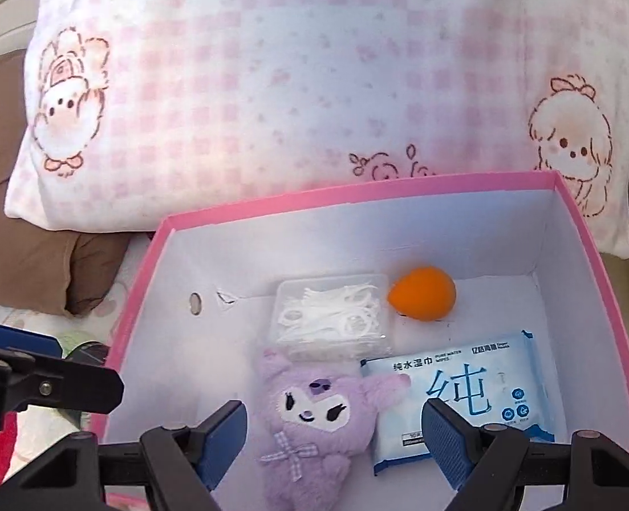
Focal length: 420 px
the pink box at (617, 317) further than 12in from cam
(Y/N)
N
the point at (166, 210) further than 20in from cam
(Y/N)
N
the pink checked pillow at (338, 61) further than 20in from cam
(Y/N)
N
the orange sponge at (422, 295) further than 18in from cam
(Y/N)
N
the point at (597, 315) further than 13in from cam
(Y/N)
N
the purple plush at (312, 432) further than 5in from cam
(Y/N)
Y
